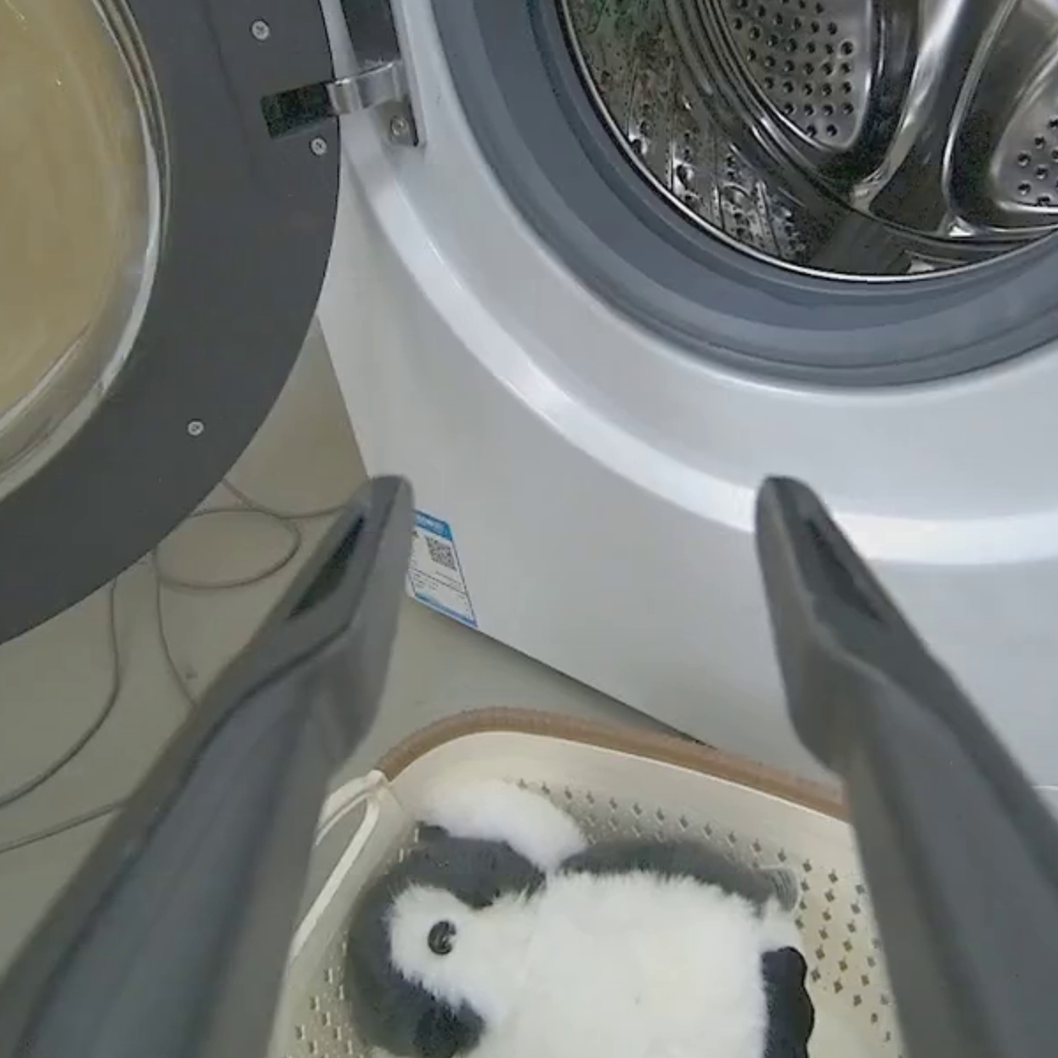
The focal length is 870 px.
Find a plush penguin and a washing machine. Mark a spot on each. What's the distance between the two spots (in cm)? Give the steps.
Plush penguin: at (597, 979), depth ≈ 36.7 cm
Washing machine: at (1044, 181), depth ≈ 62.1 cm
Offset in the image plane ≈ 53.6 cm
Depth offset = 62.1 - 36.7 = 25.4 cm
Distance = √(offset in the image plane² + depth offset²) = √(53.6² + 25.4²) = 59.3 cm
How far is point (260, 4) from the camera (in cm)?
38.1
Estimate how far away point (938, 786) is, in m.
0.068
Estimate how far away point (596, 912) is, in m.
0.390
